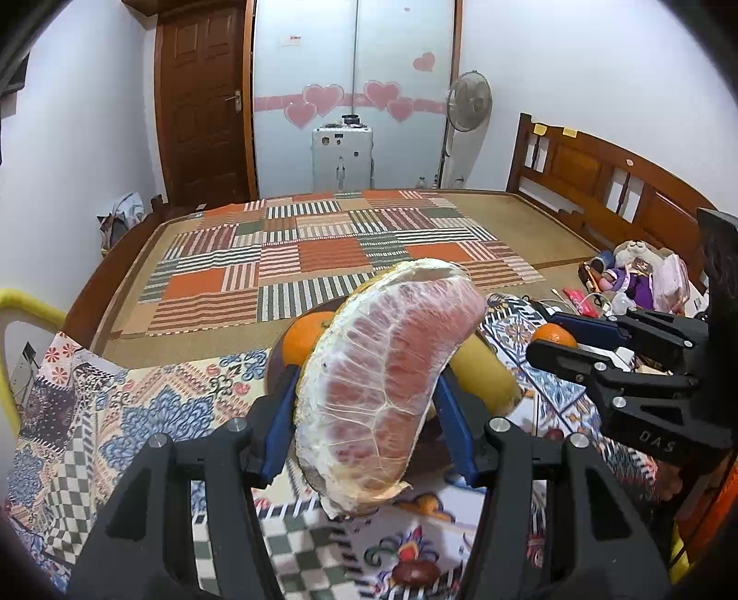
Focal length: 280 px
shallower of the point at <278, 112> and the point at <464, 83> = The point at <464, 83>
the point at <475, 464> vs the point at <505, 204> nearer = The point at <475, 464>
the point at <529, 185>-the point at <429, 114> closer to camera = The point at <529, 185>
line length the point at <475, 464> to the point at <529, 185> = 1.71 meters
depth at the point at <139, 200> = 1.25 meters
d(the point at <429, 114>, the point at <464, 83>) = 0.56 meters
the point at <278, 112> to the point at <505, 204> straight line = 1.53 meters
